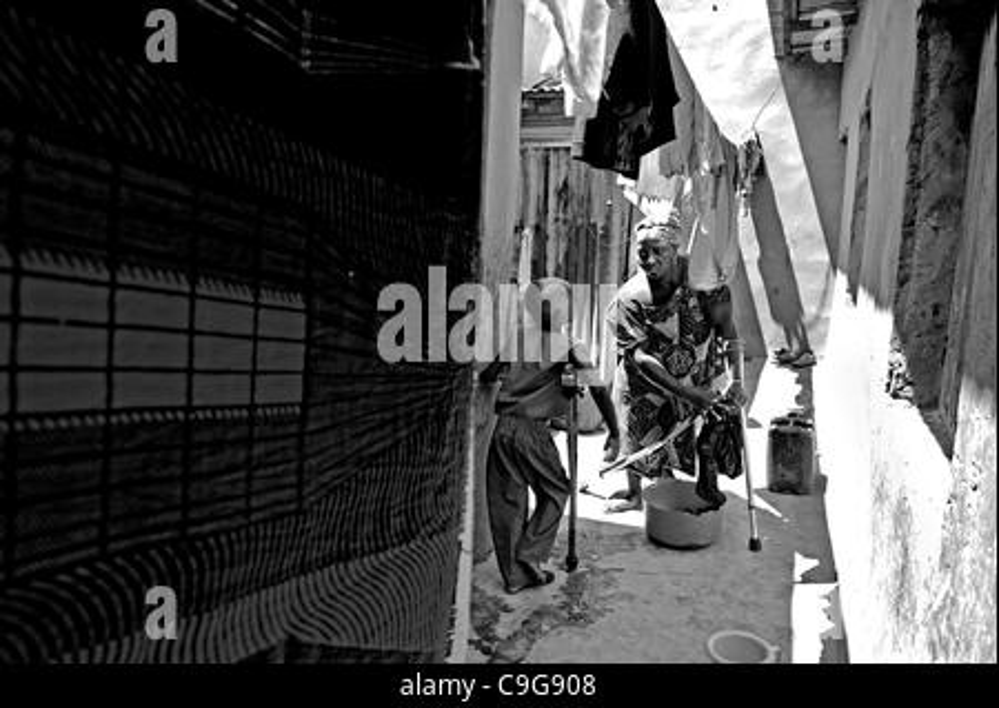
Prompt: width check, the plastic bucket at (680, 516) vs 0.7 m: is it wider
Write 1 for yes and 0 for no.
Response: 0

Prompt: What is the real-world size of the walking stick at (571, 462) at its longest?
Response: close to 0.81 m

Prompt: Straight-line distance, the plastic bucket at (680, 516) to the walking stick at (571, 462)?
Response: Best guess: 0.59 m.

